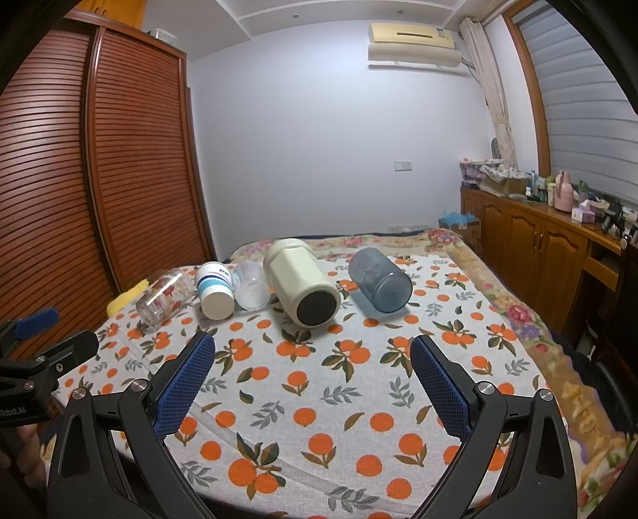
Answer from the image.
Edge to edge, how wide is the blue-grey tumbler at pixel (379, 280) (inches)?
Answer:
2.5 inches.
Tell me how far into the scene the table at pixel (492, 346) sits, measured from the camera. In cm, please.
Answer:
22.4 centimetres.
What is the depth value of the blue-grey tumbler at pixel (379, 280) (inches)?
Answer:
12.4 inches.
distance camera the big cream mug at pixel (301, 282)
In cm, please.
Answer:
29.8 centimetres.
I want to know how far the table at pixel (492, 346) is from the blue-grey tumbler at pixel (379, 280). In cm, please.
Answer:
17.5 centimetres.
